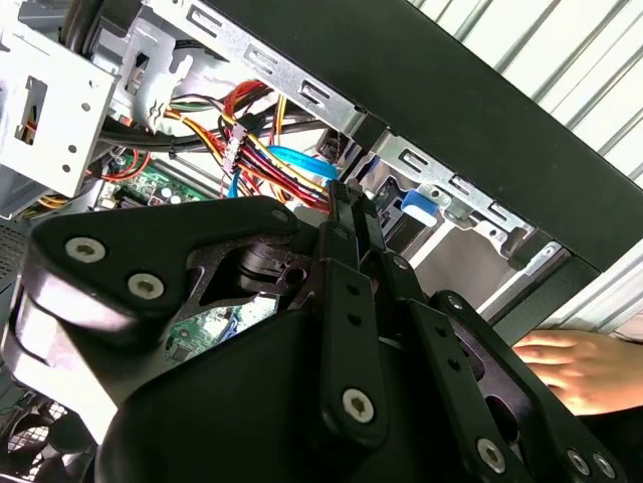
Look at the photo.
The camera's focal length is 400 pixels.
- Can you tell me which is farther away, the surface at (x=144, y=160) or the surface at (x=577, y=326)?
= surface at (x=577, y=326)
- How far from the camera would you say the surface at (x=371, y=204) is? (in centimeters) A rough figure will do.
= 16
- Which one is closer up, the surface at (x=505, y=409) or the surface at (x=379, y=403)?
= surface at (x=379, y=403)
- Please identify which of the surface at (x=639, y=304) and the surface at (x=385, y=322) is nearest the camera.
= surface at (x=385, y=322)
